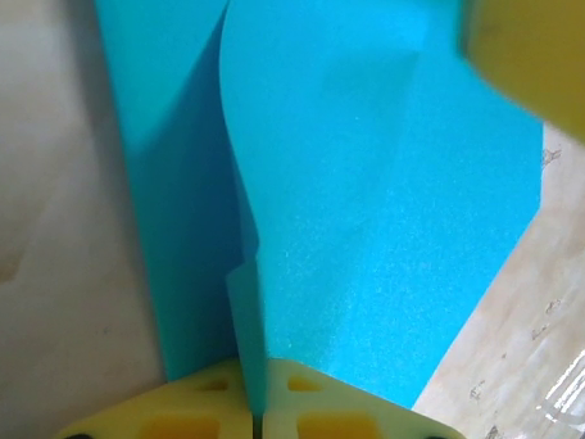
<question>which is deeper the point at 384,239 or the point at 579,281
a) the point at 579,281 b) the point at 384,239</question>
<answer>a) the point at 579,281</answer>
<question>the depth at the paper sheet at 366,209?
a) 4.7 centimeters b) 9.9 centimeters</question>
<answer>b) 9.9 centimeters</answer>
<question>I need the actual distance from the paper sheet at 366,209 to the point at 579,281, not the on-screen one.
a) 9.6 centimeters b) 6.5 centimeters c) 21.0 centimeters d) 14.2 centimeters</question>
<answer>d) 14.2 centimeters</answer>
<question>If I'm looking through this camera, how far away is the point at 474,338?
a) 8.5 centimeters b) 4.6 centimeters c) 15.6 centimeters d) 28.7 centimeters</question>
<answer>c) 15.6 centimeters</answer>
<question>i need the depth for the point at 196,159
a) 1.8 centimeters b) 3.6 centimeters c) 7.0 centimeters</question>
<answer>c) 7.0 centimeters</answer>
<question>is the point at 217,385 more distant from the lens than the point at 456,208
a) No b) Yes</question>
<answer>a) No</answer>
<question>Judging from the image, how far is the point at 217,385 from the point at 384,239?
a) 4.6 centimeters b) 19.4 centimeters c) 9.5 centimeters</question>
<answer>a) 4.6 centimeters</answer>
